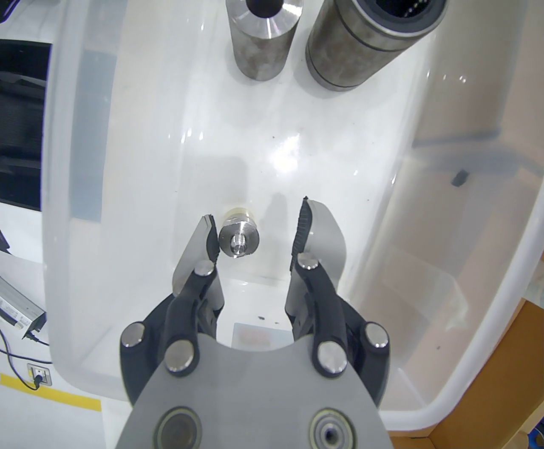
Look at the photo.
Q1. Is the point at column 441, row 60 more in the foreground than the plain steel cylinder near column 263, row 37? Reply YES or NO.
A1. NO.

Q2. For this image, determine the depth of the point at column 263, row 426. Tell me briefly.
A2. Approximately 4.5 cm.

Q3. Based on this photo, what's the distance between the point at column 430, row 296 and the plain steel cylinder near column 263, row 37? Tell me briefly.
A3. Around 17.0 cm, point to point.

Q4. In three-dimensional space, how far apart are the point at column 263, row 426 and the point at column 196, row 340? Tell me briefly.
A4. I get 2.9 cm.

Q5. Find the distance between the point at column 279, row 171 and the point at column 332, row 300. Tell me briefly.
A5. Approximately 11.0 cm.

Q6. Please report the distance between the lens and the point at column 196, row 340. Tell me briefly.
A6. Close to 6.1 cm.

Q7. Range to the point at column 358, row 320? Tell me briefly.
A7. 7.4 cm, roughly.

